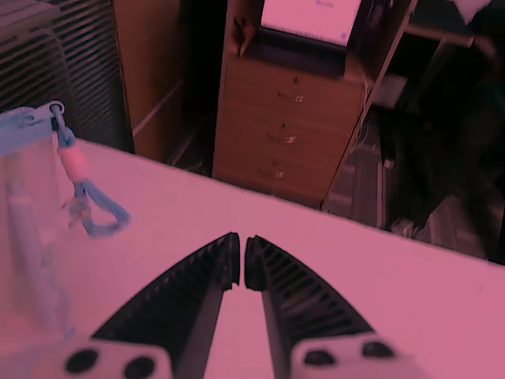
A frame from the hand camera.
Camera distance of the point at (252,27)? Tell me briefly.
The camera is 1.25 m from the point at (252,27).
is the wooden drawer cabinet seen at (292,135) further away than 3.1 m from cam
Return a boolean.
false
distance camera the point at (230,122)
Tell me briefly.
It's roughly 1.38 m from the lens.
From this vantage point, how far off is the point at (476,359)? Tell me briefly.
About 0.43 m.
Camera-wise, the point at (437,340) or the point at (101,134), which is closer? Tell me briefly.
The point at (437,340) sits closer.
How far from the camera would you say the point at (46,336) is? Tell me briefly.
Depth: 0.40 m.
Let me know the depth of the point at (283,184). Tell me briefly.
The camera is 1.54 m from the point at (283,184).
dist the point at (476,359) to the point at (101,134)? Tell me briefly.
About 1.13 m apart.
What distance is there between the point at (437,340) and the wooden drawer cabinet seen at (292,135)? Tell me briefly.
They're about 0.99 m apart.
